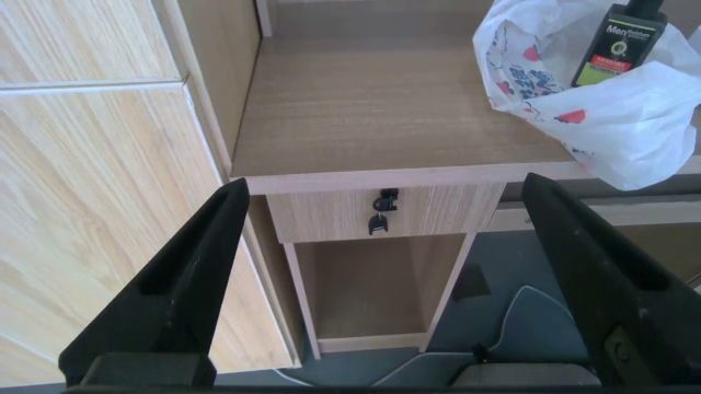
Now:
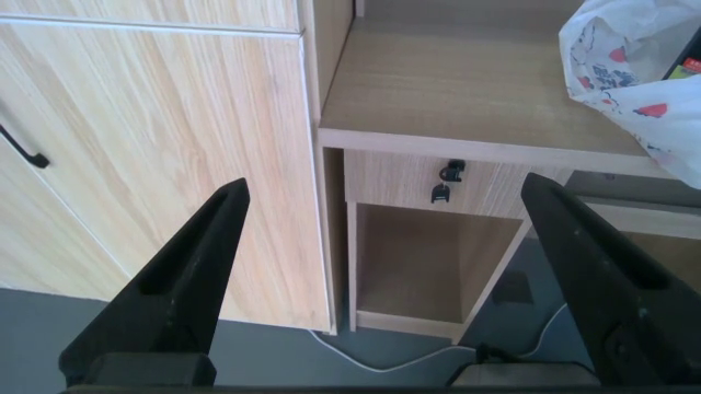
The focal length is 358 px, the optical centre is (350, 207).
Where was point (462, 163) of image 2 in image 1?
[395, 191]
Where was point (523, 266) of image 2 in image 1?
[475, 259]
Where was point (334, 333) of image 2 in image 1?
[298, 365]
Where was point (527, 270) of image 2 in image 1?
[480, 262]
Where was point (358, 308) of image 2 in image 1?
[318, 337]
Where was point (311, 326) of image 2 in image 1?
[272, 366]
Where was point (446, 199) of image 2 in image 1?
[384, 228]
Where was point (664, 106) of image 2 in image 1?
[582, 112]
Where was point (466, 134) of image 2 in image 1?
[393, 161]
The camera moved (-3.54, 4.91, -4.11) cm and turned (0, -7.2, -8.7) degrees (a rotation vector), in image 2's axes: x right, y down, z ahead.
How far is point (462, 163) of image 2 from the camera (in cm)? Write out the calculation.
Same point in image 1: (395, 191)
Lens distortion: small
Without the rotation = (395, 191) rotated by (0, 7.2, 8.7) degrees = (443, 201)
Disparity in y = 201 - 163 = 38 px
Pixels from centre = 201 - 207 = -6 px
Depth = (focal length * move down - pixels from centre * move ahead) / disparity = (358 * 4.91 - (-6) * (-4.11)) / 38 = (1757.78 - 24.66) / 38 = 1733.12 / 38 = 45.6 cm
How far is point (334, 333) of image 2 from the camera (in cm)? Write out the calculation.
Same point in image 1: (298, 365)
Lens distortion: small
Without the rotation = (298, 365) rotated by (0, 7.2, 8.7) degrees = (320, 357)
Disparity in y = 357 - 333 = 24 px
Pixels from centre = 357 - 207 = 150 px
Depth = (focal length * move down - pixels from centre * move ahead) / disparity = (358 * 4.91 - 150 * (-4.11)) / 24 = (1757.78 - (-616.5)) / 24 = 2374.28 / 24 = 98.9 cm
